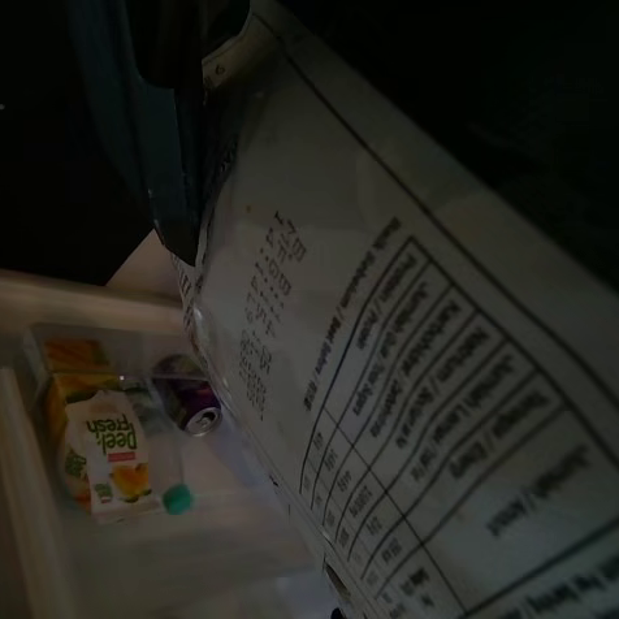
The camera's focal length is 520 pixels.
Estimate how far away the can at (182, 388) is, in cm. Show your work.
Real span: about 11.4 cm
Endpoints: (166, 358), (206, 432)
Span in the image = sqrt((206 - 166)^2 + (432 - 358)^2) = 84 px
Distance = focal length * real span / span in the image = 520 * 11.4 / 84 = 70.6 cm
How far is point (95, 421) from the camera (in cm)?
52.2
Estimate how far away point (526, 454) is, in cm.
7.3
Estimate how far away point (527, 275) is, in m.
0.07
